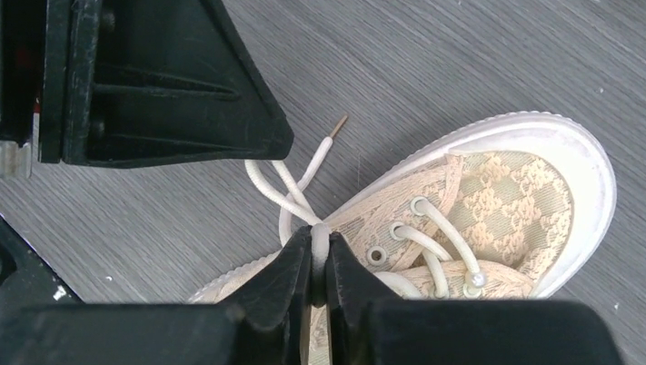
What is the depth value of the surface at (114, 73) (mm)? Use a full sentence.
The camera sees the surface at (114, 73) at a depth of 110 mm.
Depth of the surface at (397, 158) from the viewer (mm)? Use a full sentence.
Along the camera's viewing axis, the surface at (397, 158) is 233 mm out.
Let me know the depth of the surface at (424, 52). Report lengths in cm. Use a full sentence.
The depth of the surface at (424, 52) is 23.6 cm.
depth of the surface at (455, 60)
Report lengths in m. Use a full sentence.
Measured from the camera, the surface at (455, 60) is 0.234 m away.
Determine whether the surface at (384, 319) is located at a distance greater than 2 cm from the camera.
Yep.
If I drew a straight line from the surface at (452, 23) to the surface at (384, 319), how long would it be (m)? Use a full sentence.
The segment joining the surface at (452, 23) and the surface at (384, 319) has a length of 0.239 m.
